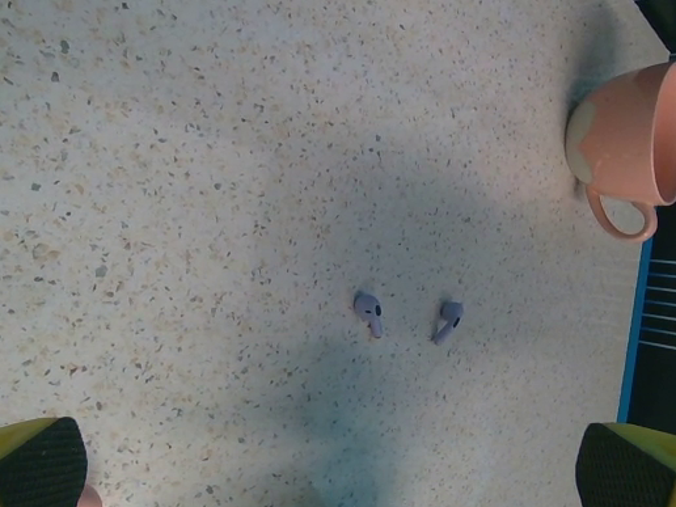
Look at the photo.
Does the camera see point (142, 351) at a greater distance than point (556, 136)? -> no
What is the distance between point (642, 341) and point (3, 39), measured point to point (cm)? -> 76.2 cm
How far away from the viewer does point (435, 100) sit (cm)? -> 33.4 cm
